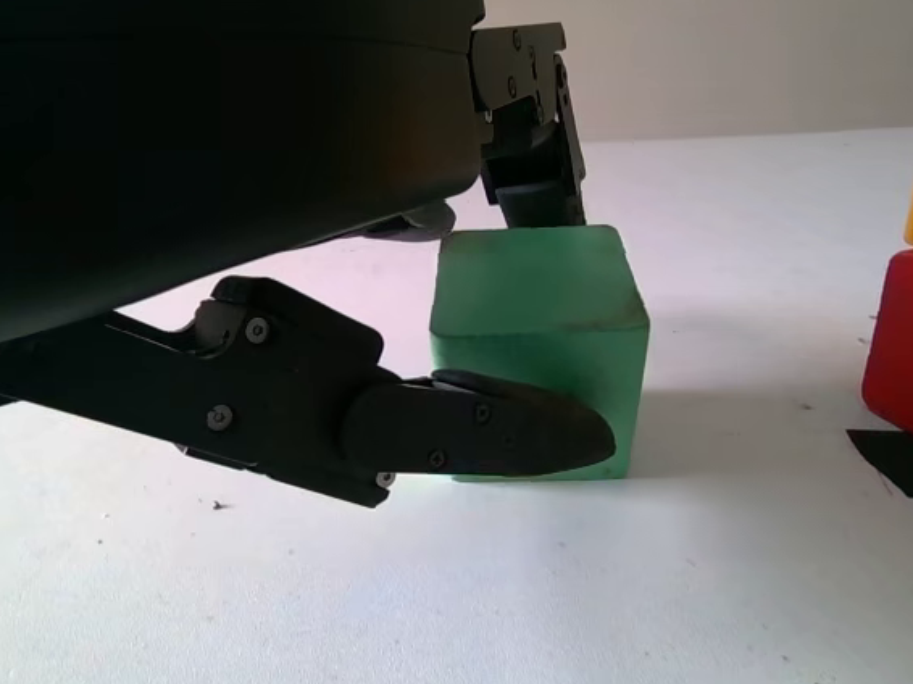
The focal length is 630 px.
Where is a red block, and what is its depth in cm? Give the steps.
Location: (902, 387)
Endpoints: (903, 252), (903, 428)
Span in pixels = 428 - 252 = 176 px
Real span ~ 4.7 cm
Distance from the camera = focal length * real span / span in pixels = 630 * 4.7 / 176 = 16.8 cm
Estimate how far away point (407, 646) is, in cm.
12.4
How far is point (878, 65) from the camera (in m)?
0.514
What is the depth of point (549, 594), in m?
0.132
